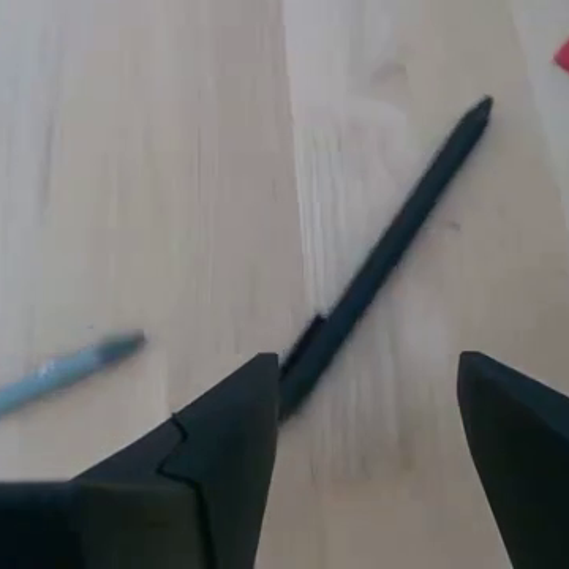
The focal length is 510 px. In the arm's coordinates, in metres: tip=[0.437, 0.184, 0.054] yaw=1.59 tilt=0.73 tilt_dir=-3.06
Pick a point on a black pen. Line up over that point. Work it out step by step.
Black pen: at (312, 354)
Spot straight below the gripper: (367, 413)
Gap right in the image ≈ -0.017 m
Gap up in the image ≈ 0.016 m
Image right, in the arm's axes = (cos(yaw), sin(yaw)) = (cos(1.59), sin(1.59)) = (-0.019, 1.000)
Image up, in the arm's axes = (-sin(yaw), cos(yaw)) = (-1.000, -0.019)
Move = gap right * image right + gap up * image up = -0.017 * (-0.019, 1.000) + 0.016 * (-1.000, -0.019) = (-0.016, -0.017) m
Goal = tip + move = (0.437, 0.184) + (-0.016, -0.017) = (0.421, 0.167) m
Distance to move = sqrt((-0.016)^2 + (-0.017)^2) = 0.023 m
Lined up to begin with (within 0.02 m)? 0.023 >= 0.02, so no
